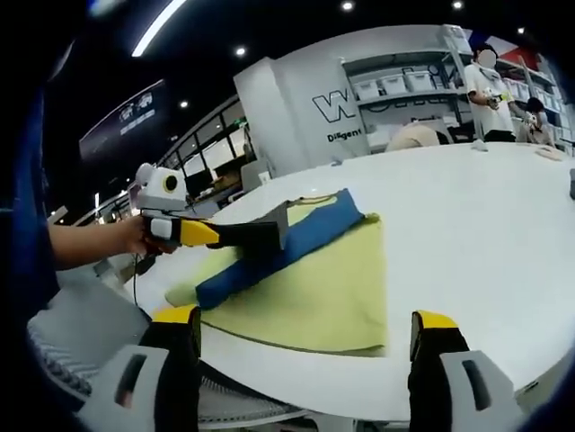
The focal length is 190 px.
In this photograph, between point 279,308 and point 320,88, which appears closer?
point 279,308

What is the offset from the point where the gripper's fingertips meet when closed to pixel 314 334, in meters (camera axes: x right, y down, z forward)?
(0.004, 0.046, 0.029)

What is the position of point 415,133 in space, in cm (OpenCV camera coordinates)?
(91.6, -72.0, 116.0)

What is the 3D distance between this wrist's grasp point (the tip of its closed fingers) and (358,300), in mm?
72

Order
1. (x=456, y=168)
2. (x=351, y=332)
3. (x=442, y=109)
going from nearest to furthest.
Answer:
(x=351, y=332) < (x=456, y=168) < (x=442, y=109)

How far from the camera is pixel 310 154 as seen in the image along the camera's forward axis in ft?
9.248

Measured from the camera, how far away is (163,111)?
252.9cm

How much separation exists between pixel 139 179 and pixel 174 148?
5.505 meters

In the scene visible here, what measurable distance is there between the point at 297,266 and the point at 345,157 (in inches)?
107.49

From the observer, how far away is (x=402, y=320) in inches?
5.33

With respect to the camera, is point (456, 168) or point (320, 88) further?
point (320, 88)

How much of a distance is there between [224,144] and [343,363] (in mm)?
4373

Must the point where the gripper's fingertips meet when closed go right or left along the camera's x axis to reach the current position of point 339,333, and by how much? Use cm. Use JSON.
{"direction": "right", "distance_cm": 2.5}

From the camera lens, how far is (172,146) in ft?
13.256

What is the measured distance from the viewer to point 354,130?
2431 millimetres

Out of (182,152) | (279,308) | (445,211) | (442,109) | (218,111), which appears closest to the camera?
(279,308)

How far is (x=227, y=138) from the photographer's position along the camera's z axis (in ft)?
11.741

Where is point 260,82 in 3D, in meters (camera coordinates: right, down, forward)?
(-0.590, -2.173, 2.245)

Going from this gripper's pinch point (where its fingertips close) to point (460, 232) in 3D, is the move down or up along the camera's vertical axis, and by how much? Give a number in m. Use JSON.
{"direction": "up", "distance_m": 0.045}

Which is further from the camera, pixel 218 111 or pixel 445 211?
pixel 218 111

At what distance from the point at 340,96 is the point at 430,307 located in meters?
2.906

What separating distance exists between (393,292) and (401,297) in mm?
11

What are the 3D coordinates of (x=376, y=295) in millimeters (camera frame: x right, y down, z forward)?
(79, 71, 172)

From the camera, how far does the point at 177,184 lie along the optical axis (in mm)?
243

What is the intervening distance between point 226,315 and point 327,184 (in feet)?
1.889

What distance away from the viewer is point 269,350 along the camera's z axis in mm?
154

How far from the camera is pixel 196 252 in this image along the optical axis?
48.1 centimetres
